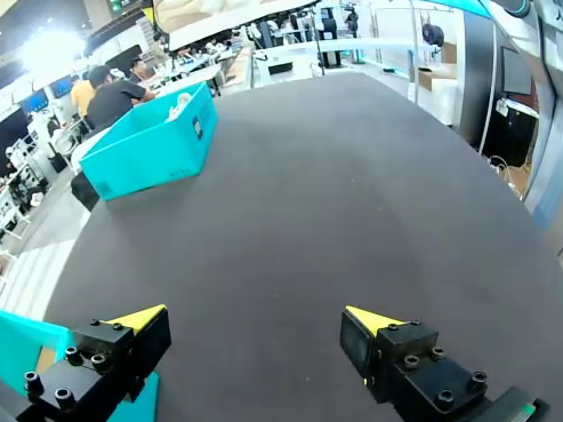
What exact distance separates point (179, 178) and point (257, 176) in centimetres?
19.0

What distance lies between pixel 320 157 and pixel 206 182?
23.9 centimetres

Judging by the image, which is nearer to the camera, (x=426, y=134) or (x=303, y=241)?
(x=303, y=241)

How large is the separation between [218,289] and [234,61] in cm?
438.5

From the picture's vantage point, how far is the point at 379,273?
27.4cm

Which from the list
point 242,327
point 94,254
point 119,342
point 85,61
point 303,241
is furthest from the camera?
point 85,61

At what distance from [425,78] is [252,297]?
222.7cm

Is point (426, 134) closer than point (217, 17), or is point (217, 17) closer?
point (217, 17)

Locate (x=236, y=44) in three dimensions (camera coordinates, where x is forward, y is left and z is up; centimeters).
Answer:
(423.1, 85.2, 359.7)

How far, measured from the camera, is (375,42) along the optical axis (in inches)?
70.90

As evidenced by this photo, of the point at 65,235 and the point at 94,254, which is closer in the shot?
the point at 94,254

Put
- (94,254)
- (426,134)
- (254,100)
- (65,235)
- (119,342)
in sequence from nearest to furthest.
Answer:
(119,342), (94,254), (426,134), (254,100), (65,235)

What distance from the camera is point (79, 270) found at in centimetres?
35.4

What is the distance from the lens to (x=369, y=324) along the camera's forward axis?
0.085m

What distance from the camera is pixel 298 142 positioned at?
0.535 meters

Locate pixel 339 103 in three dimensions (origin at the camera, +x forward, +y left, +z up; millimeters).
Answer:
(682, -186, 330)

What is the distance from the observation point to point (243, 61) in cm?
359.2

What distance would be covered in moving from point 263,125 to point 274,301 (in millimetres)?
505

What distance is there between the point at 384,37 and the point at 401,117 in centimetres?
451.1

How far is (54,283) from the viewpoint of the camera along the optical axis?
4.413 feet

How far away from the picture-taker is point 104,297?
0.300 m

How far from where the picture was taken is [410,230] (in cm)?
31.1

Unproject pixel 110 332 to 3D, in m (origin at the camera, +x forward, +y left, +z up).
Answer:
(0.059, 0.057, -0.041)
